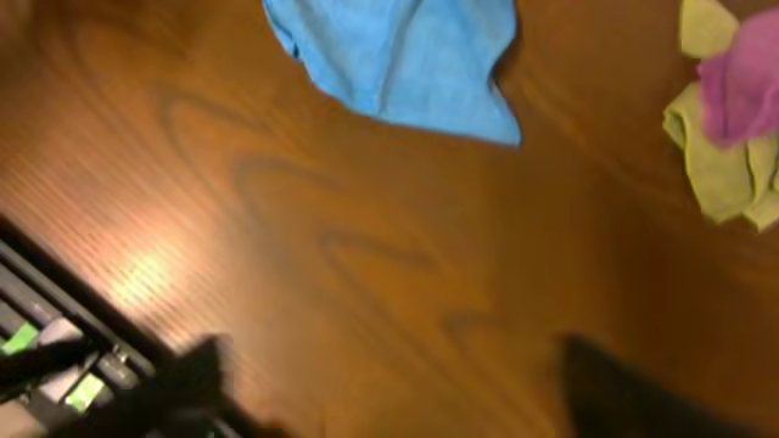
Q: Were the photo reflected across its horizontal midline, where would the purple cloth seen at (739, 73) end up, right or left?
A: Right
Q: If the camera pans left, will the purple cloth seen at (739, 73) drift toward the middle of the frame?
A: No
